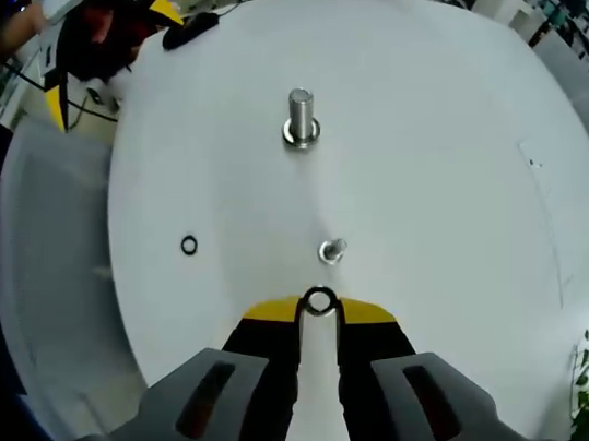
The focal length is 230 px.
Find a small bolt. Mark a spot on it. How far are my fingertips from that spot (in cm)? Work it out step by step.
Where the fingertips would meet: pixel (317, 304), depth ≈ 12.5 cm
Small bolt: pixel (332, 249), depth ≈ 19.5 cm
Ahead = object depth − fingertip depth = 19.5 − 12.5 = 7.0 cm
Right of the fingertips ≈ 1.5 cm
Down from the fingertips ≈ -1.9 cm
Straight-line distance = √(ahead² + right² + down²) = √(7.0² + 1.5² + (-1.9)²) = 7.4 cm
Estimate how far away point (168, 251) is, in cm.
19.0
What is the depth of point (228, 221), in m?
0.200
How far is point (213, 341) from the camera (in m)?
0.166
